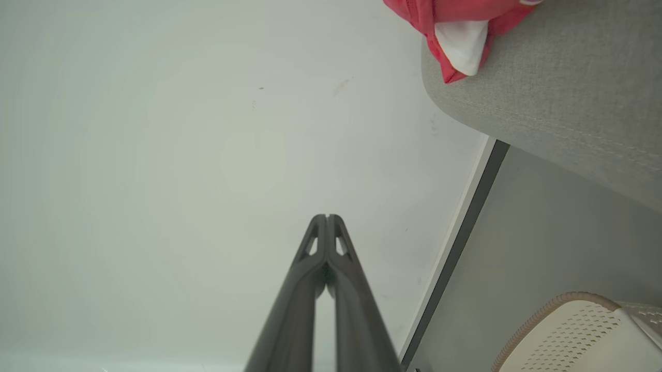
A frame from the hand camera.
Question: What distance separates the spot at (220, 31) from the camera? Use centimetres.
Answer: 46.2 cm

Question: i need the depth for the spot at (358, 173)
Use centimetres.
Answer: 61.7 cm

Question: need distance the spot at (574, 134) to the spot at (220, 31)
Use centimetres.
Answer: 55.4 cm

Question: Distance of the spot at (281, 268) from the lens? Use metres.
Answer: 0.753 m

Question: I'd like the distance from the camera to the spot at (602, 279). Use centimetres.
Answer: 39.2 cm

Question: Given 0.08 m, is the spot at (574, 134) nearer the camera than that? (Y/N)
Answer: N

